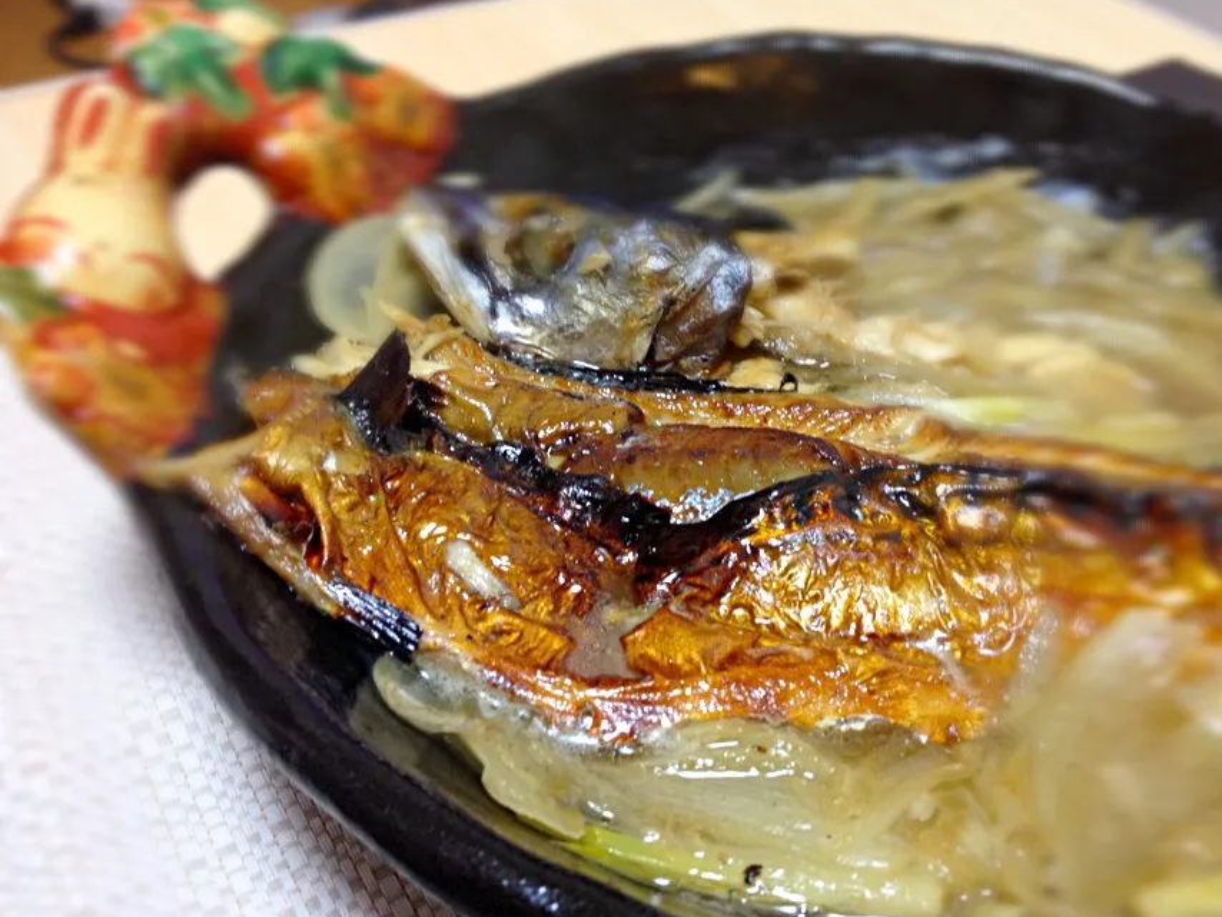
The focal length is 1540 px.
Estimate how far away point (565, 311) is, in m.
0.298
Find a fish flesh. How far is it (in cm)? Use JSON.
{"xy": [707, 402], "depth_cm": 28.9}
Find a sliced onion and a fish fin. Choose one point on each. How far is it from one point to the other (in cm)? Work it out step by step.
Sliced onion: at (365, 281), depth ≈ 32.6 cm
Fish fin: at (381, 392), depth ≈ 27.4 cm
Offset across the image ≈ 3.0 cm
Depth offset = 32.6 - 27.4 = 5.2 cm
Total distance = √(offset across the image² + depth offset²) = √(3.0² + 5.2²) = 6.0 cm
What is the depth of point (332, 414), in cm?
27.4
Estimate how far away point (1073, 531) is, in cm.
25.9
